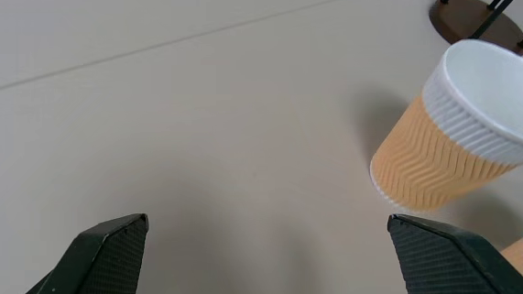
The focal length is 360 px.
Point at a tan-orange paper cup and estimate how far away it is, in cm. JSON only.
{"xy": [456, 137], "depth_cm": 18.2}
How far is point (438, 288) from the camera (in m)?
0.080
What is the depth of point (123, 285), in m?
0.084
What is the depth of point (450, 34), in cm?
37.1
